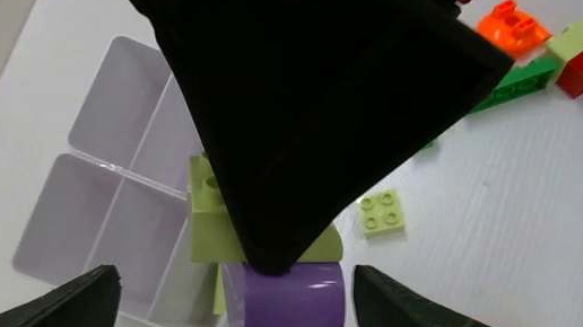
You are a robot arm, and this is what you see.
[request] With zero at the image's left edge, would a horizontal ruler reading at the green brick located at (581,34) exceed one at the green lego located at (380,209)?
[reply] yes
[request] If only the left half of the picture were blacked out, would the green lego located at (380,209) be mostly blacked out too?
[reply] no
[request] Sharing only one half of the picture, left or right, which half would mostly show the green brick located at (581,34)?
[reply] right
